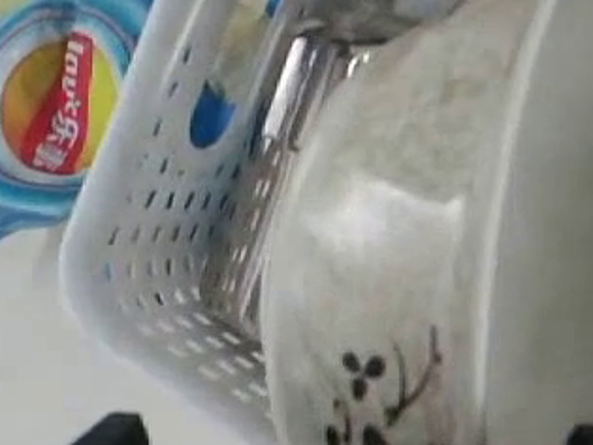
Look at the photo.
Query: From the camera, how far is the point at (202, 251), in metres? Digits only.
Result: 0.251
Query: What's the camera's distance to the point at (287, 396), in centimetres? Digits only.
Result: 14.2
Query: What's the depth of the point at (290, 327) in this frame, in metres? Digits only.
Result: 0.139
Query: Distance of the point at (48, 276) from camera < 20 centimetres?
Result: Nope
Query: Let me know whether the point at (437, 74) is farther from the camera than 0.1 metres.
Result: Yep
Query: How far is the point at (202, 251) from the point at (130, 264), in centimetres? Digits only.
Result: 2.5
